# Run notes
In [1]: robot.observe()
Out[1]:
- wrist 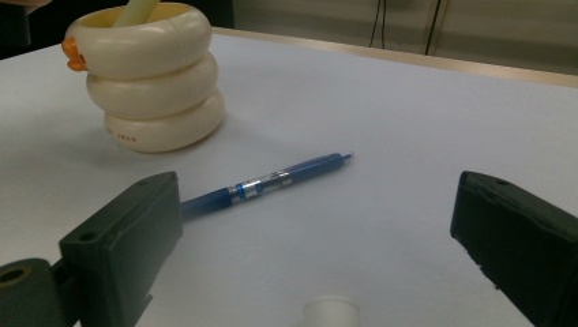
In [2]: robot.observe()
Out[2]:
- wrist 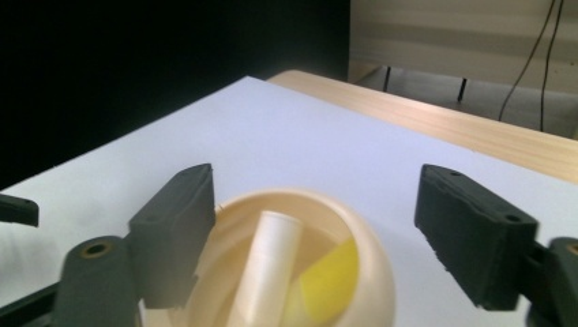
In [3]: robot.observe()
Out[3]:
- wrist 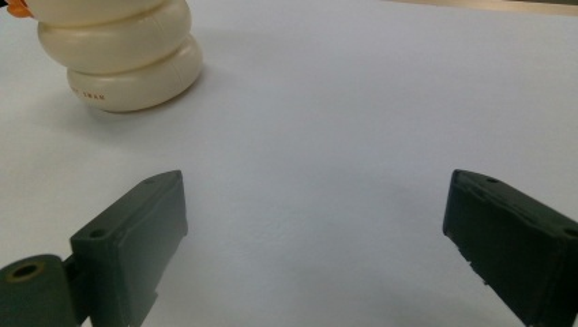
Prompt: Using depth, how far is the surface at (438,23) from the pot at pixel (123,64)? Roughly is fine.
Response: I'd say 11 inches.

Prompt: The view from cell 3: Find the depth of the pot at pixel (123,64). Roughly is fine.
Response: It's 8 inches away.

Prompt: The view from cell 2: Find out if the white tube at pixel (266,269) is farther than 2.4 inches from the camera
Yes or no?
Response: yes

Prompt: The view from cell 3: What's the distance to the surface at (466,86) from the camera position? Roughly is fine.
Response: 9 inches from the camera.

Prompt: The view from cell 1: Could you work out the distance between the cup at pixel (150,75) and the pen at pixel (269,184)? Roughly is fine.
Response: Straight line: 4 inches.

